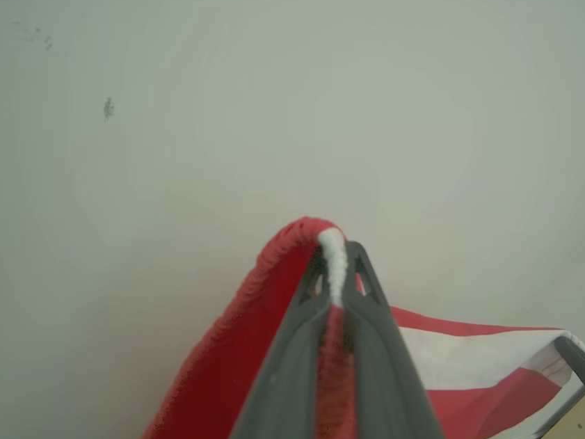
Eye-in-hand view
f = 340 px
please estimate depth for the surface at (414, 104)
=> Approximately 25.4 centimeters
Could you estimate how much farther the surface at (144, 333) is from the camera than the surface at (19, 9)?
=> Approximately 9.0 centimeters
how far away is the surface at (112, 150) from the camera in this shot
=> Approximately 19.0 centimeters
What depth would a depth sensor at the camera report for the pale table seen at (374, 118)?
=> Approximately 24.2 centimeters
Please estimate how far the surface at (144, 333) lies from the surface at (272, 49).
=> Approximately 20.5 centimeters
